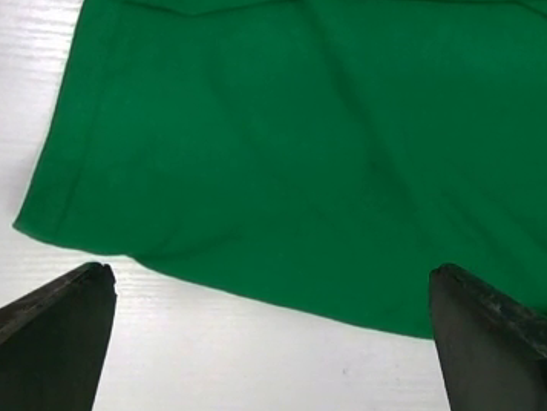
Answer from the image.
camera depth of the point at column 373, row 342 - 35 centimetres
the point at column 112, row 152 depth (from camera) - 31 centimetres
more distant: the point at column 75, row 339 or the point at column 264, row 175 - The point at column 264, row 175
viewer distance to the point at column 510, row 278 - 33 centimetres
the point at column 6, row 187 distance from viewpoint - 32 centimetres
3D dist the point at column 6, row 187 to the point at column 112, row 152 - 6 centimetres
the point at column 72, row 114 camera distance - 31 centimetres
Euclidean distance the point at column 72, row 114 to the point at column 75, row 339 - 21 centimetres
